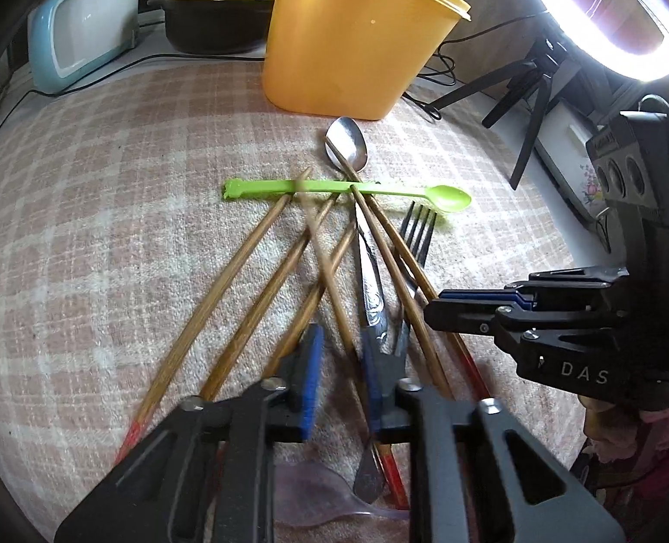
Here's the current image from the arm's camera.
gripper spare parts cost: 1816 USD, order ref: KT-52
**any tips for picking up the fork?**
Clear whatever is lying across it first, then grip it by the handle and keep clear of the tines.

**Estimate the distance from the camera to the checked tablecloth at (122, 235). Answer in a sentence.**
The distance between the lens and the checked tablecloth at (122, 235) is 11.1 cm.

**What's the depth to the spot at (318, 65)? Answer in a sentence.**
The distance from the camera to the spot at (318, 65) comes out to 14.6 cm.

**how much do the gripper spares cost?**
The gripper spare parts cost 1816 USD.

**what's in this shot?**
Dark robot grippers around a pile of chopsticks, spoons and a fork on a checked cloth, with an orange bin and a bright light behind.

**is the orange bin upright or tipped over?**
It's standing upright.

